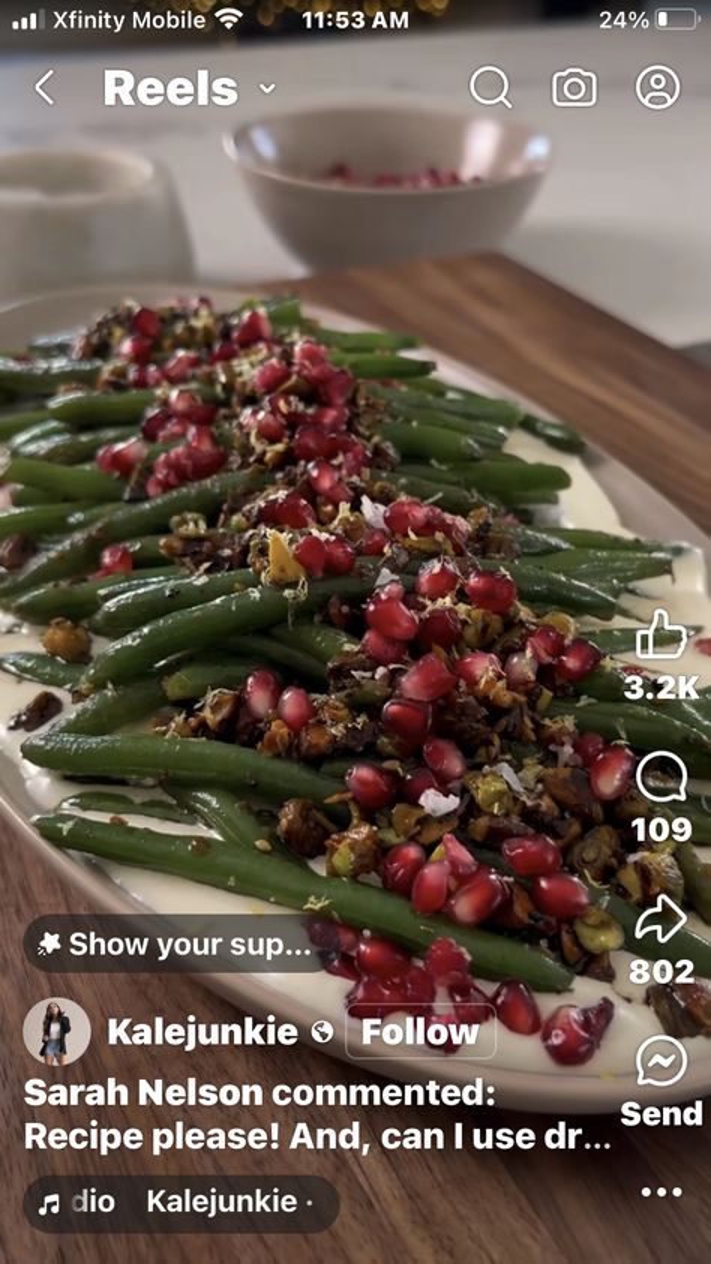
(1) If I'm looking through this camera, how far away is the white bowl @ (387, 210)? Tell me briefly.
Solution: Its depth is about 82.8 cm.
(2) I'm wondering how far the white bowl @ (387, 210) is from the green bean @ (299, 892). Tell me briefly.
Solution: Straight line: 44.4 cm.
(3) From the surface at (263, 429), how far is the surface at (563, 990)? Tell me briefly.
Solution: Just about 20.3 cm.
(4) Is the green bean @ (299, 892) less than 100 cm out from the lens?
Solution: yes
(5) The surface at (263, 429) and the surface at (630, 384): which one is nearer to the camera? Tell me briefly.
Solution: the surface at (263, 429)
